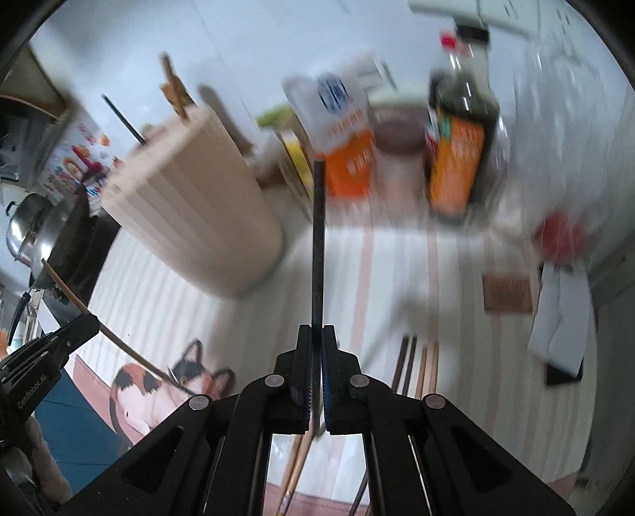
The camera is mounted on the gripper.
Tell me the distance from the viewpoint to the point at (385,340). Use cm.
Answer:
22.4 cm.
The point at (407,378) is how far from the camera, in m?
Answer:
0.202 m.
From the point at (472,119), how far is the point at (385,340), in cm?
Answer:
22.3 cm.
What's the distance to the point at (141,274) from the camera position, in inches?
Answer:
13.7 in.
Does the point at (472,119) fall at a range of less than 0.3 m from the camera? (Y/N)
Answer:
Y.
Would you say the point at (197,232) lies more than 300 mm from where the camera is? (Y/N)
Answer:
N.
